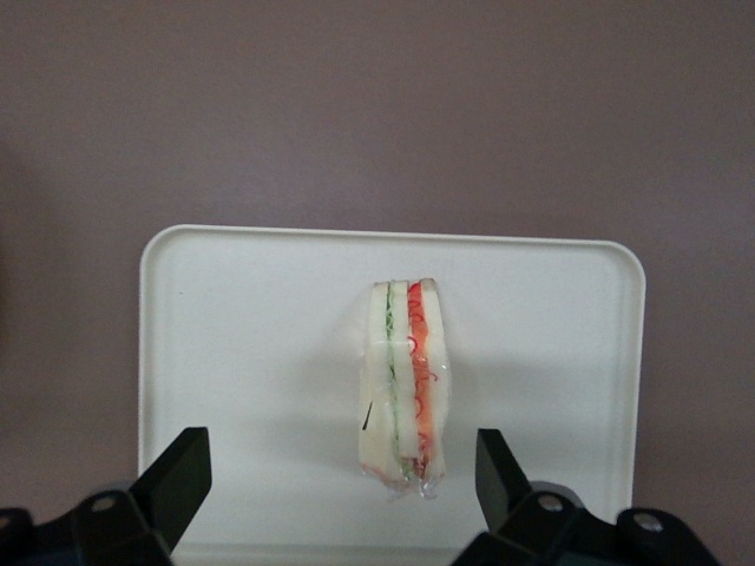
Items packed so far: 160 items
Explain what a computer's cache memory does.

It keeps frequently used data close to the processor so it can be reached faster.

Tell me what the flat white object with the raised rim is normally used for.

It is a tray, normally used for carrying or serving things.

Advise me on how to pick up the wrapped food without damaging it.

Grip it gently by its sides so the soft bread and filling don't get squashed.

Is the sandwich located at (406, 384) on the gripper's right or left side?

Right.

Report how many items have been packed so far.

160 items

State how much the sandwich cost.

The photo can't show its price.

